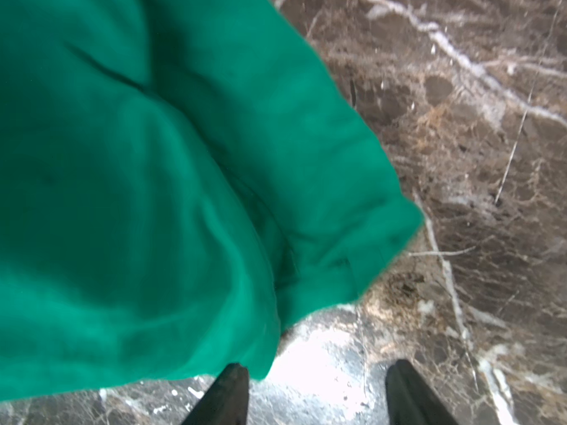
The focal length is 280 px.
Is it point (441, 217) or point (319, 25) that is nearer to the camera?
point (441, 217)

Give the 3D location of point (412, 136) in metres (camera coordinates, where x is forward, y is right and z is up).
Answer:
(0.158, 0.076, 0.042)

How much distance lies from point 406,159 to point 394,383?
11.3 cm

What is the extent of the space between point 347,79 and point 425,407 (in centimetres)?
16.1

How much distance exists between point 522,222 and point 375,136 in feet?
0.300

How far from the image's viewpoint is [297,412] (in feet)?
0.560

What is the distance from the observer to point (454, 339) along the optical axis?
0.145m

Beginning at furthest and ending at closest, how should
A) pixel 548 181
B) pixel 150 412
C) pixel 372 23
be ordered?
1. pixel 150 412
2. pixel 372 23
3. pixel 548 181

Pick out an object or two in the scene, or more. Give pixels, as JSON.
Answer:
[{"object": "green cloth", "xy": [90, 161]}]

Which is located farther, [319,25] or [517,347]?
[319,25]

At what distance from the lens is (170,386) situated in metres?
0.198

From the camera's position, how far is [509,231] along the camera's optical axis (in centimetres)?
13.9

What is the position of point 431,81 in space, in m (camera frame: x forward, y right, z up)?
(0.156, 0.087, 0.072)

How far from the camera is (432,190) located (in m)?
0.153

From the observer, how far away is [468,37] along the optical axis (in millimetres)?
151

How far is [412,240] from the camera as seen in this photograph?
0.508ft

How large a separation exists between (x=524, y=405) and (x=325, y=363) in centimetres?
10.7

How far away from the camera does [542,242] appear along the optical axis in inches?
5.27
